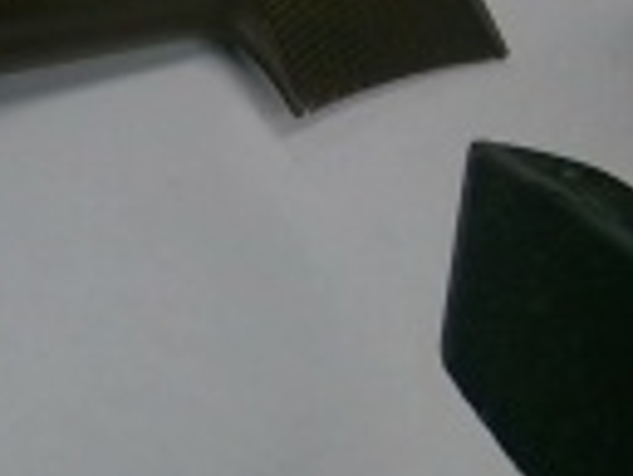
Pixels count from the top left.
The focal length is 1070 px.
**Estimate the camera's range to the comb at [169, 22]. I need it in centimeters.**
24.1 centimeters

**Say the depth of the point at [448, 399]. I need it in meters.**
0.267 meters

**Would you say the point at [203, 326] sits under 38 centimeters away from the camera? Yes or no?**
yes

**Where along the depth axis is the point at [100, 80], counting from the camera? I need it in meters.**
0.237 meters

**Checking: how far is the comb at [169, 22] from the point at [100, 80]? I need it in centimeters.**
2.1 centimeters

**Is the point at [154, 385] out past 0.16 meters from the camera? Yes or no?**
yes

